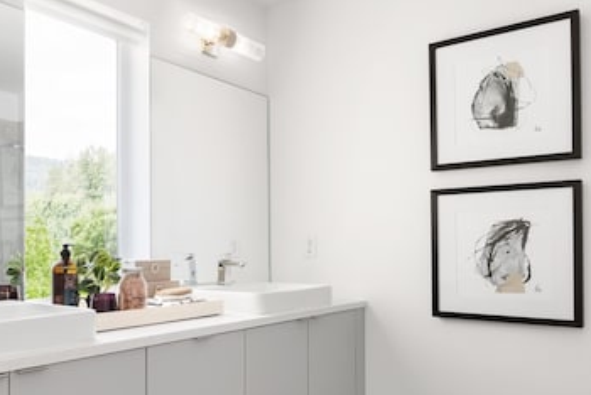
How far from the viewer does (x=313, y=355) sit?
7.88 ft

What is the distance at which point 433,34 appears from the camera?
276cm

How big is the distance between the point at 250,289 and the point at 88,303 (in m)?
0.96

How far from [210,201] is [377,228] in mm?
786

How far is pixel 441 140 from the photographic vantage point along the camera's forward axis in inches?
105

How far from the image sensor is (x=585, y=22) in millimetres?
2445

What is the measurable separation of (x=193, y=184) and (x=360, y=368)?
116 centimetres

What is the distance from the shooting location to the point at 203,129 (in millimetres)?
2776

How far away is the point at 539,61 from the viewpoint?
2495 millimetres

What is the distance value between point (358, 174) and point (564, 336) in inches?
42.7

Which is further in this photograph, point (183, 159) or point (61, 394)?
point (183, 159)

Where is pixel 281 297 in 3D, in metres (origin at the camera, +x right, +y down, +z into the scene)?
(-0.06, 0.39, 2.28)

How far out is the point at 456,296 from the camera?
2.60 m

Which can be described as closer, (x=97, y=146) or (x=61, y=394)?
(x=61, y=394)

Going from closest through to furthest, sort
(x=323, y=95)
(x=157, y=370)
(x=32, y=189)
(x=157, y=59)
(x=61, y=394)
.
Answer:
1. (x=61, y=394)
2. (x=157, y=370)
3. (x=32, y=189)
4. (x=157, y=59)
5. (x=323, y=95)

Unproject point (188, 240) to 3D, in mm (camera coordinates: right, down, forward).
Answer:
(-489, 196, 2642)

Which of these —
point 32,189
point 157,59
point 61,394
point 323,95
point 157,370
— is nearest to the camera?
point 61,394

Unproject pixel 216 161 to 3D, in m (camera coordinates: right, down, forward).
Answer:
(-0.38, -0.17, 2.84)

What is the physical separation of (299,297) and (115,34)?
1328 mm

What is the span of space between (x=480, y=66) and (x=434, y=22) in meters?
0.30

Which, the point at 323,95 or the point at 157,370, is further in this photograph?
the point at 323,95

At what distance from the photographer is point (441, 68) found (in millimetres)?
2698

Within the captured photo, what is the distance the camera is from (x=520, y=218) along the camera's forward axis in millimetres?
2487
